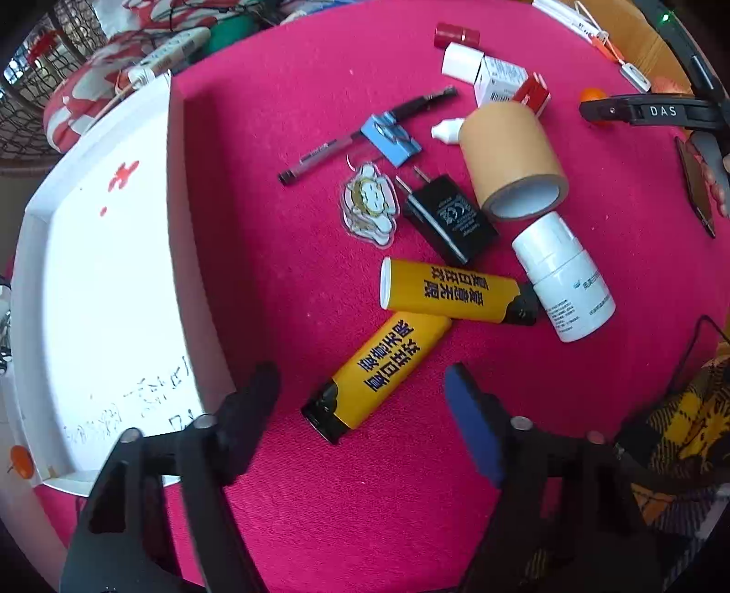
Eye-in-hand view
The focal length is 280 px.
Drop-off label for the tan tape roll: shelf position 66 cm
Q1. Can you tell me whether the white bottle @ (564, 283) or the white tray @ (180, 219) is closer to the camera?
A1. the white bottle

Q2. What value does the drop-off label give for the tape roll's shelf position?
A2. 66 cm

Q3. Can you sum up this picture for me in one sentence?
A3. A gripper reaches over a bright pink cloth scattered with small everyday items, next to a shallow white box.

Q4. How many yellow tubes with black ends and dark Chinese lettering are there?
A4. Two.

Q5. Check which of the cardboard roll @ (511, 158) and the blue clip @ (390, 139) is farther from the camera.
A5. the blue clip

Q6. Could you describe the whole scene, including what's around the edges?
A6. A pink-covered table holds a pen, a blue clip, a cartoon charm, a black charger, a roll of tan tape, a white bottle and some yellow tubes, with a shallow white box on the left. Dark gripper jaws come in from the bottom, and another black device marked DAS is at the upper right. A power strip and red-and-white fabric are visible at the upper left, and yellow-and-black patterned fabric is at the lower right.

